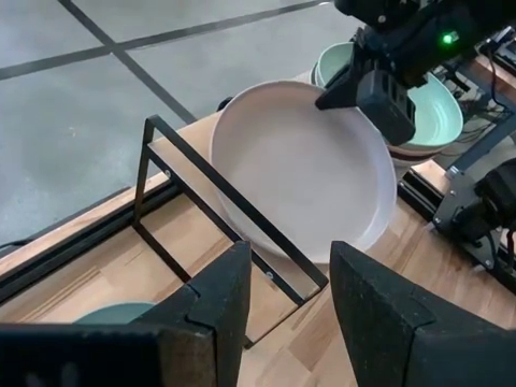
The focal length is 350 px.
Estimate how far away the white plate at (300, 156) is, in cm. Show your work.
Actual size ~ 19.3 cm
Edge pixels: (240, 95), (383, 231)
Apparent size = sqrt((383 - 240)**2 + (231 - 95)**2) = 197 px
Depth = focal length * actual size / apparent size = 350 * 19.3 / 197 = 34.3 cm
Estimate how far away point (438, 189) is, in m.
0.69
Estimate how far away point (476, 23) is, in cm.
25.1
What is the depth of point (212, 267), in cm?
8.4
